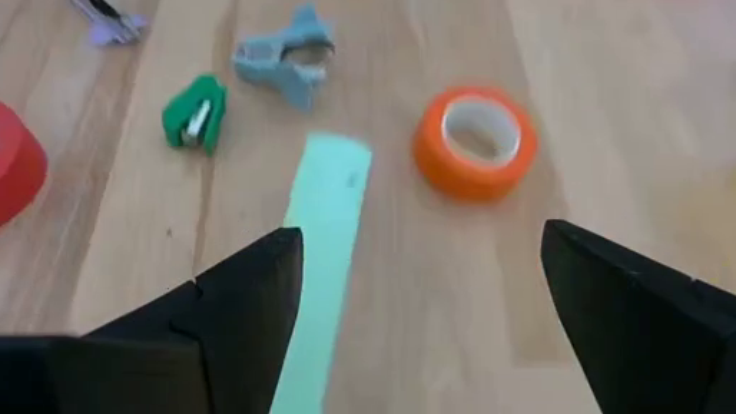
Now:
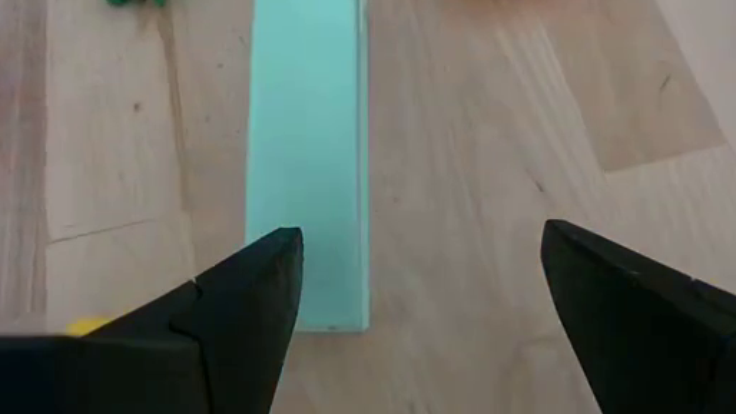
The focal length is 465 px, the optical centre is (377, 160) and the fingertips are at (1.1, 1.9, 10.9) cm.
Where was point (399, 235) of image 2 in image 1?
[352, 384]
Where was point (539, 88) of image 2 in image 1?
[479, 283]
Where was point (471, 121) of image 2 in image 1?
[424, 300]
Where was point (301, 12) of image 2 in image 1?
[321, 213]
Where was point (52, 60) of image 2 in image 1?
[112, 179]
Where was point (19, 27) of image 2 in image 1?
[94, 146]
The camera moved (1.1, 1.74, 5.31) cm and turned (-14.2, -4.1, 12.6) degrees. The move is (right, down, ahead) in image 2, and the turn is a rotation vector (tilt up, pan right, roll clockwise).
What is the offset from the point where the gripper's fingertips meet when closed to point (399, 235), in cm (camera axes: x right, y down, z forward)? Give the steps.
Match in image 1: (352, 384)
Lens distortion: small
With the camera's turn undone = (352, 384) rotated by (14.2, 4.1, -12.6) degrees = (419, 252)
Shift in x = 419 - 399 = 20 px
Pixels from centre = 419 - 377 = 42 px
Depth = (focal length * move right - pixels from centre * move ahead) / shift = (465 * 1.1 - 42 * 5.31) / 20 = (511.5 - 223.02) / 20 = 288.48 / 20 = 14.4 cm
Right of the camera = (x - centre x) * depth / focal length = (399 - 377) * 14.4 / 465 = 0.7 cm
Down from the camera = (y - centre y) * depth / focal length = (235 - 160) * 14.4 / 465 = 2.3 cm
From the fingertips = (right, down, depth) - fingertips = (0.7, 2.3, 14.4) - (1.1, 1.9, 10.9) = (-0.4, 0.4, 3.5) cm
Would closing now pinch that exact spot? no
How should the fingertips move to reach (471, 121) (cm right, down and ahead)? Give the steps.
Match in image 1: (424, 300)
Lens distortion: small
With the camera's turn undone = (424, 300) rotated by (14.2, 4.1, -12.6) degrees = (472, 166)
Shift in y = 166 - 121 = 45 px
Pixels from centre = 166 - 160 = 6 px
Depth = (focal length * move down - pixels from centre * move ahead) / shift = (465 * 1.74 - 6 * 5.31) / 45 = (809.1 - 31.86) / 45 = 777.24 / 45 = 17.3 cm
Right of the camera = (x - centre x) * depth / focal length = (471 - 377) * 17.3 / 465 = 3.5 cm
Down from the camera = (y - centre y) * depth / focal length = (121 - 160) * 17.3 / 465 = -1.5 cm
From the fingertips = (right, down, depth) - fingertips = (3.5, -1.5, 17.3) - (1.1, 1.9, 10.9) = (2.4, -3.4, 6.4) cm
Would closing now pinch that exact spot? no
